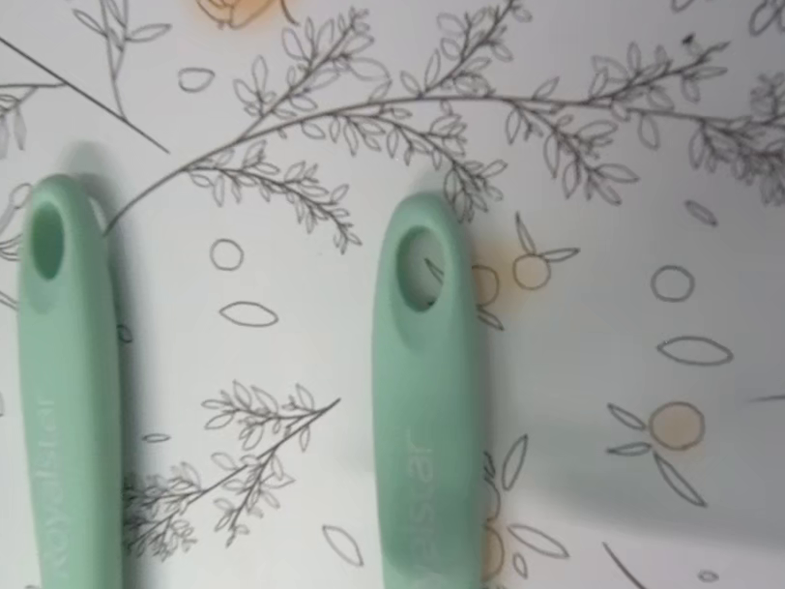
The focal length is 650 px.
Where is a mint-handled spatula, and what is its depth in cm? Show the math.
Location: (70, 322)
Opposite edges: (37, 541), (120, 538)
Span in pixels = sqrt((120 - 37)^2 + (541 - 538)^2) = 83 px
True span: about 1.6 cm
Distance from the camera = focal length * true span / span in pixels = 650 * 1.6 / 83 = 12.5 cm
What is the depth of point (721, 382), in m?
0.11
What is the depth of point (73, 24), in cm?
12.4
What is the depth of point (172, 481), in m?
0.13
